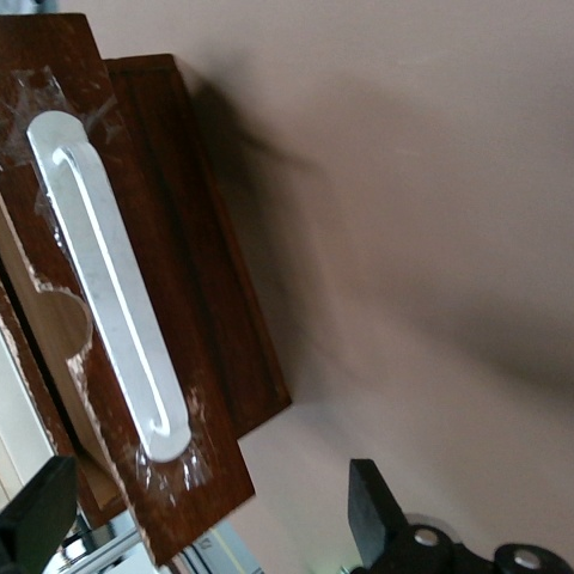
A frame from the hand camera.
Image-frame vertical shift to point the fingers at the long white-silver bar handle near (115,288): Up.
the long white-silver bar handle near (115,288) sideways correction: Left 6 cm.
